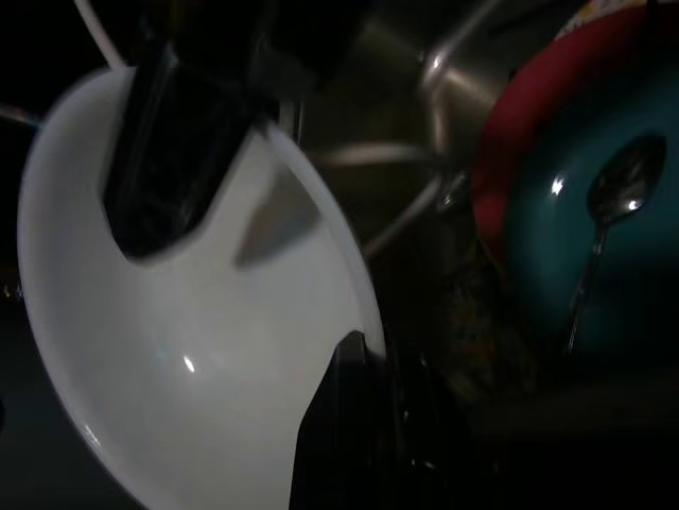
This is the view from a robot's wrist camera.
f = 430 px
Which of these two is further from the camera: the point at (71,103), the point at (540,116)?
The point at (540,116)
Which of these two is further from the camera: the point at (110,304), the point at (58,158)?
The point at (110,304)
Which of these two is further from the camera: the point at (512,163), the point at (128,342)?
The point at (512,163)
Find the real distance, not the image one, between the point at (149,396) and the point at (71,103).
108 millimetres
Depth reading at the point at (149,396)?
163 millimetres
